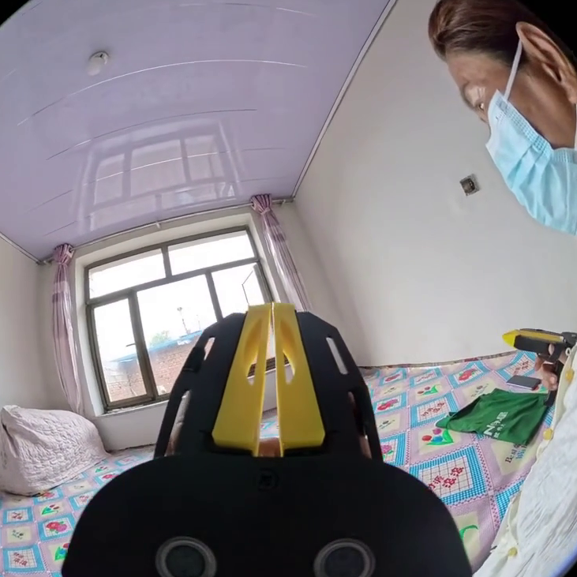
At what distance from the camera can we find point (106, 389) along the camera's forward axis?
1.835m

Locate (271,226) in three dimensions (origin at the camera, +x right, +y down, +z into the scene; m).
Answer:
(-0.205, -0.759, 2.665)

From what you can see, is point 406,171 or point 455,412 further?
point 406,171

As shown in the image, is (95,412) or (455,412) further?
(95,412)

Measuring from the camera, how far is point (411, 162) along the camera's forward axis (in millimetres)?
1349

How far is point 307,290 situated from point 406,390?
1494 mm

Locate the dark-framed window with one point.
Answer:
(167, 319)

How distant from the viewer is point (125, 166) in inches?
62.43

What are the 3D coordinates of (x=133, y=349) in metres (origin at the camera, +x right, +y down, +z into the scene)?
(-1.796, 0.674, 2.128)

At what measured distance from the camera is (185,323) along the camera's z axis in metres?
2.436

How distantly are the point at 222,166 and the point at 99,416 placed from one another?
293.3 cm

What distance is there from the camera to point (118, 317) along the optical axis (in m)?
2.195

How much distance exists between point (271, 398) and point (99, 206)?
275.3 cm

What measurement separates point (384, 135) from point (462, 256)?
1.083m

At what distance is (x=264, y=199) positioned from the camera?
2.763 metres

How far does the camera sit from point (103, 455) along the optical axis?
126.1cm

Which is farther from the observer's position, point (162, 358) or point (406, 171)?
point (162, 358)

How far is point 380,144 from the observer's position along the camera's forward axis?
1.529 metres
